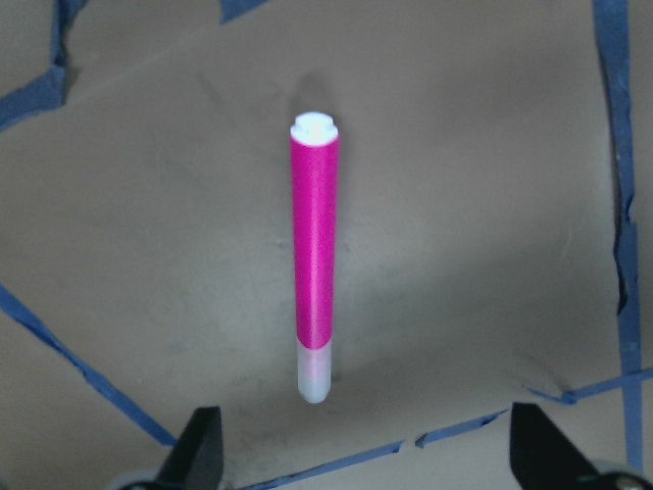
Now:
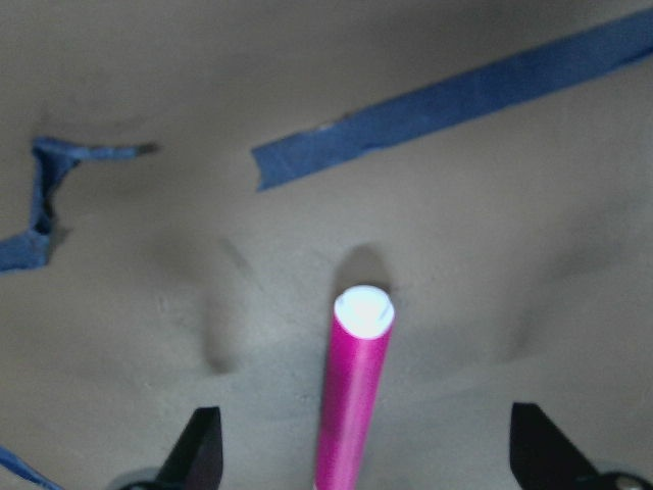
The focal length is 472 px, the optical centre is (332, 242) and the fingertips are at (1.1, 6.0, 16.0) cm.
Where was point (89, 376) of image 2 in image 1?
[100, 224]
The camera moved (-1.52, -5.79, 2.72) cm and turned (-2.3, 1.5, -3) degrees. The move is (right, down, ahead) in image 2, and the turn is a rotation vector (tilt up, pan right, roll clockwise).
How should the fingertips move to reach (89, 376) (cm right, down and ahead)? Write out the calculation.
In image 1: (100, 224)
Lens distortion: small
Without the rotation = (100, 224) rotated by (2.3, -1.5, 3) degrees = (86, 192)
Shift in y = 192 - 376 = -184 px
Pixels from centre = 192 - 242 = -50 px
Depth = (focal length × move down - pixels from centre × move ahead) / shift = (472 × (-5.79) - (-50) × 2.72) / (-184) = (-2732.88 - (-136)) / (-184) = -2596.88 / (-184) = 14.1 cm
Right of the camera = (x - centre x) × depth / focal length = (89 - 332) × 14.1 / 472 = -7.3 cm
Down from the camera = (y - centre y) × depth / focal length = (376 - 242) × 14.1 / 472 = 4.0 cm
From the fingertips = (right, down, depth) - fingertips = (-7.3, 4.0, 14.1) - (1.1, 6.0, 16.0) = (-8.4, -2.0, -1.9) cm
Would closing now pinch that exact spot? no
